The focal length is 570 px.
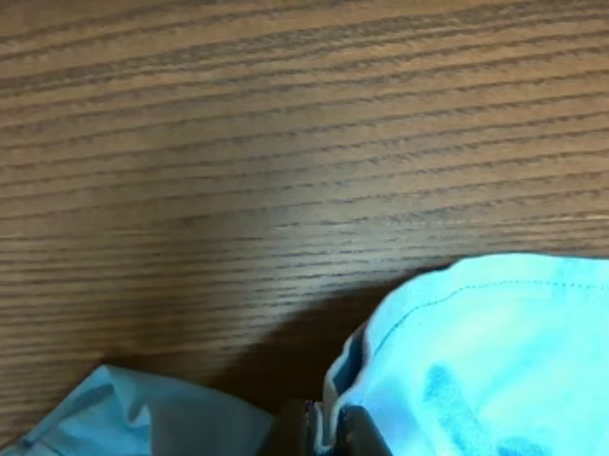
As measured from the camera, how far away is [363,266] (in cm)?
18.3

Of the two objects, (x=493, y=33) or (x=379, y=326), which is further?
(x=493, y=33)

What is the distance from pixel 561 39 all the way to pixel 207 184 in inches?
5.40

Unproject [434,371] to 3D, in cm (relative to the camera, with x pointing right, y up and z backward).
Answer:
(4.0, -4.4, -17.2)

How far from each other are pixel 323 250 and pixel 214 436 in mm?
65

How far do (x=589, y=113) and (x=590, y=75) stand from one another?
0.01m

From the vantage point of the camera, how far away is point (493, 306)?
0.18 metres

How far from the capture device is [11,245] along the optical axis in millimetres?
175

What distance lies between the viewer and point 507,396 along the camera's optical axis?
0.573ft

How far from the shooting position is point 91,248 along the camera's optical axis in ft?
0.58

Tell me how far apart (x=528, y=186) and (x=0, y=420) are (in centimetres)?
18.3

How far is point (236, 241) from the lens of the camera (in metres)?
0.18

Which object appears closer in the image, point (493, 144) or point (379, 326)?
point (379, 326)

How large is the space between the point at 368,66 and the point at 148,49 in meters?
0.07

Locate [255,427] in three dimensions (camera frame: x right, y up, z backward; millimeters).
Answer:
(-14, -59, -166)

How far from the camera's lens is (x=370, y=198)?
18.7 cm

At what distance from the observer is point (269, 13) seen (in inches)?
7.57

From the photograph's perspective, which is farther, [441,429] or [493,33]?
[493,33]

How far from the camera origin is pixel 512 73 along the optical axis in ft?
0.65

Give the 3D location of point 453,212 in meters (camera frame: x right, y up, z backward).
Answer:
(0.050, 0.005, -0.188)

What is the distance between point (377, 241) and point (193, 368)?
0.231 feet
